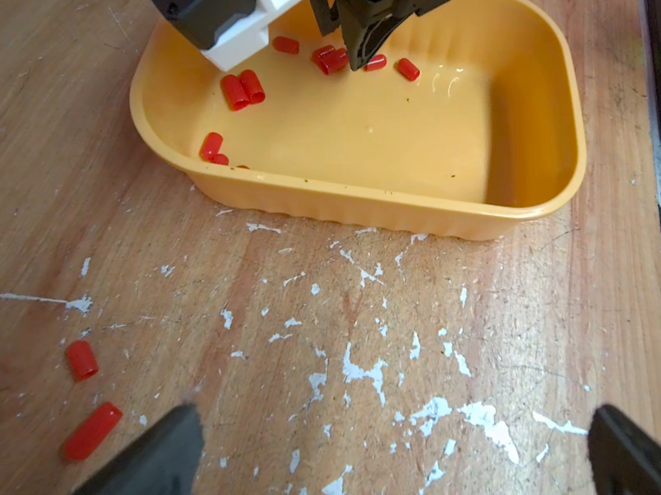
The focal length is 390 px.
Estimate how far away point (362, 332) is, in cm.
22.6
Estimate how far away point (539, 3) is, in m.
0.380
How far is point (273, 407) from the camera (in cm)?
20.3
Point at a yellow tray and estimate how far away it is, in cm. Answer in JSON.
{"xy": [454, 155], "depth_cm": 28.6}
